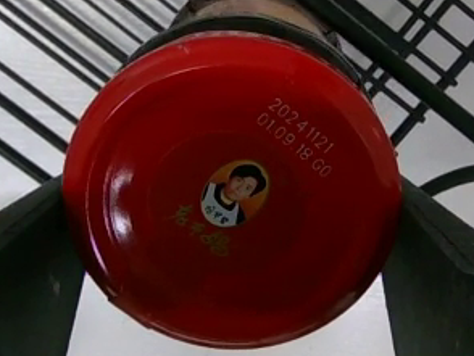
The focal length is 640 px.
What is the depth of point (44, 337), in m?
0.112
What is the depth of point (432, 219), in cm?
10.8
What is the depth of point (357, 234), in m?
0.124
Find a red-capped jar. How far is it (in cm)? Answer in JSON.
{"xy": [234, 179], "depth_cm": 12.2}
